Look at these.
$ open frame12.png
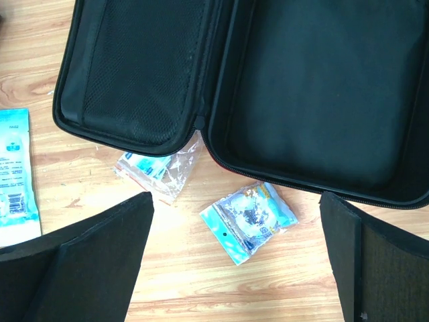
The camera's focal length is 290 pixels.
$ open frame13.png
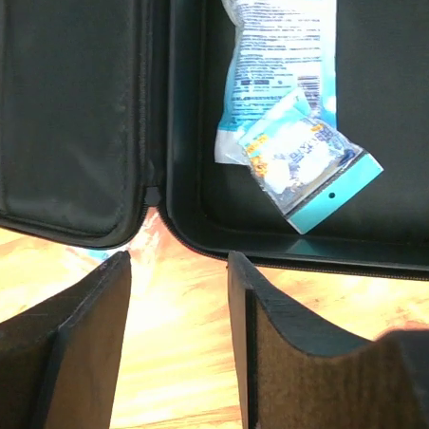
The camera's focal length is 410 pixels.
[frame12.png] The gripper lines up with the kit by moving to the right.
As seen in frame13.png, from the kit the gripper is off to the right.
